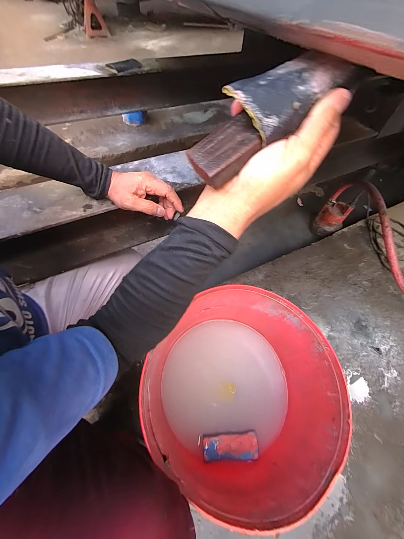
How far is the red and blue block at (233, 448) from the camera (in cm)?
39.3
